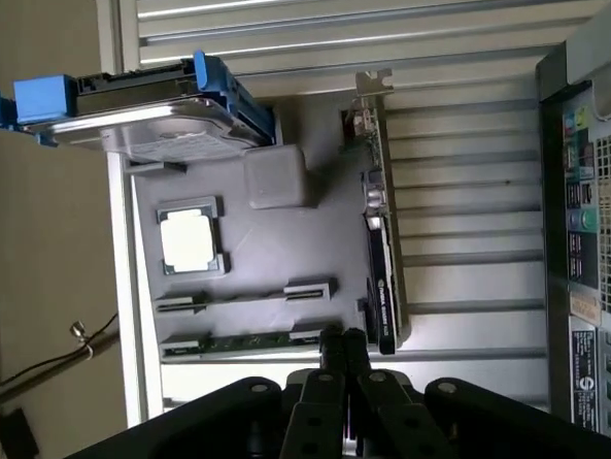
1. What's the depth to the metal-cased hard drive at pixel (138, 110)? Measure in centimetres.
19
2. What's the camera depth reading for the square silver processor chip at pixel (189, 238)? Measure in centimetres.
33
3. Estimate the true distance between the ram at pixel (250, 342) and the spot at pixel (159, 185). Measure in centimetres.
15
4. What's the as-the-crow-flies distance from the square silver processor chip at pixel (189, 238) to the metal-cased hard drive at pixel (138, 110)? Measure in centimetres.
15
5. From this vantage point, how far off is the spot at pixel (31, 359)? Measure in centimetres.
136
